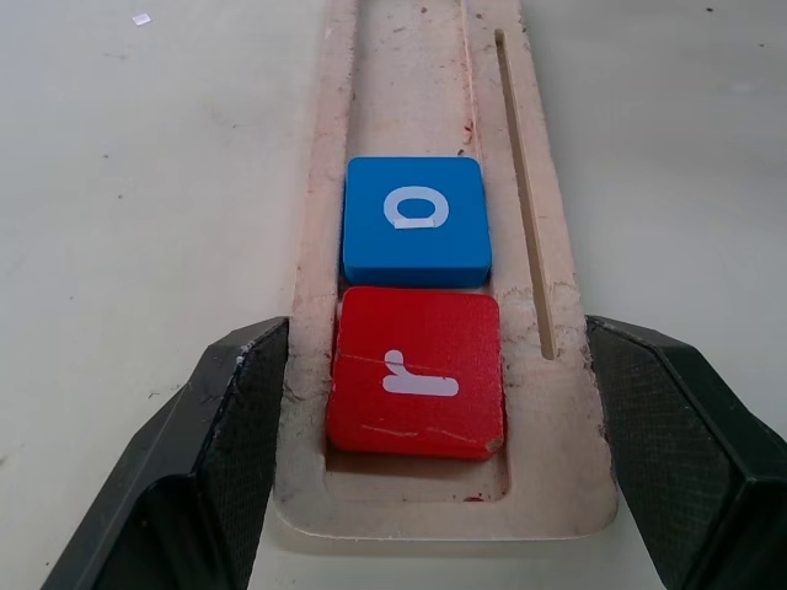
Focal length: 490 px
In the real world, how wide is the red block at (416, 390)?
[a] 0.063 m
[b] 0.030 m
[b] 0.030 m
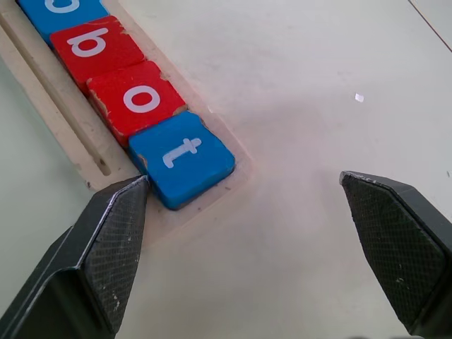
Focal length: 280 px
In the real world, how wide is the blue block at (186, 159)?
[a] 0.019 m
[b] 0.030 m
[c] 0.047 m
[b] 0.030 m
